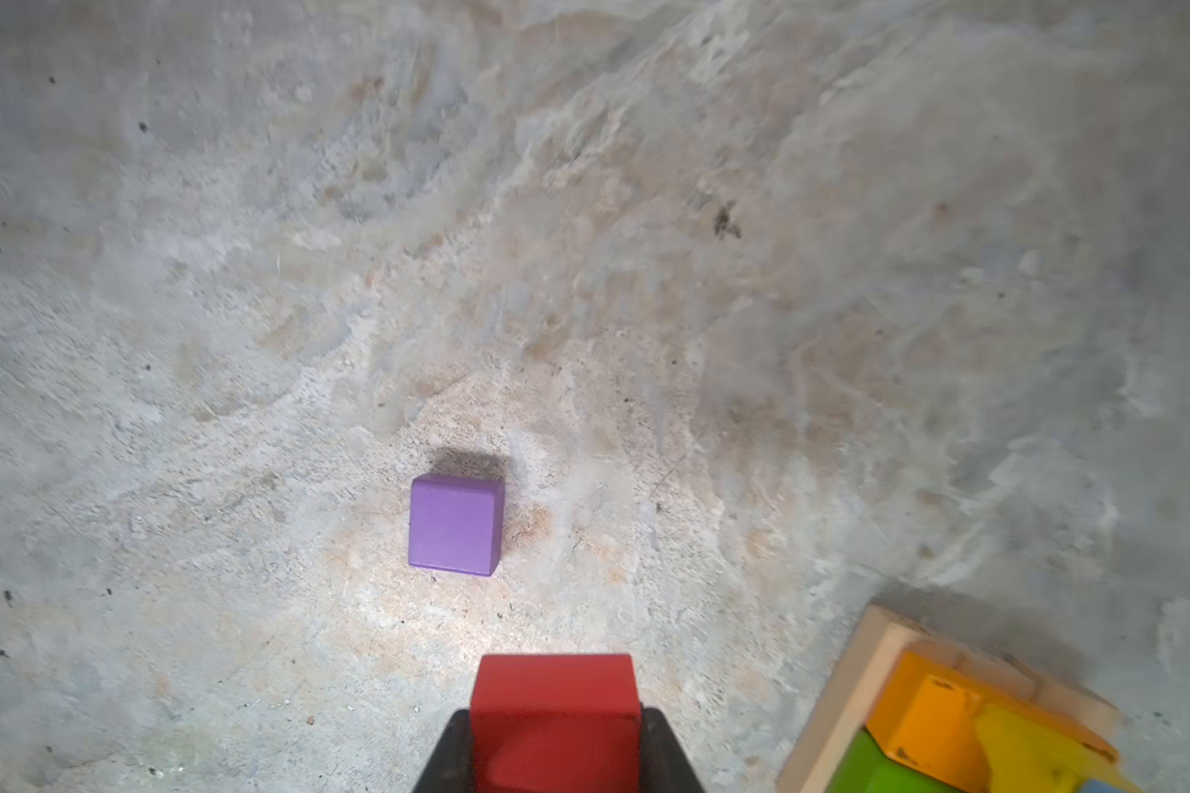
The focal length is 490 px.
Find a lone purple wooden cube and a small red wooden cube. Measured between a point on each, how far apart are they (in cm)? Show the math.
Lone purple wooden cube: at (455, 524), depth ≈ 16.8 cm
Small red wooden cube: at (554, 692), depth ≈ 9.1 cm
Difference across the image ≈ 4.0 cm
Depth difference = 16.8 − 9.1 = 7.7 cm
Total distance = √(difference across the image² + depth difference²) = √(4.0² + 7.7²) = 8.7 cm
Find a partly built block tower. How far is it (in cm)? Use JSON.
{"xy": [945, 751], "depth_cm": 14.5}
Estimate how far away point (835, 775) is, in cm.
16.4
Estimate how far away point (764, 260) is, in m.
0.16
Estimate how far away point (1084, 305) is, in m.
0.15
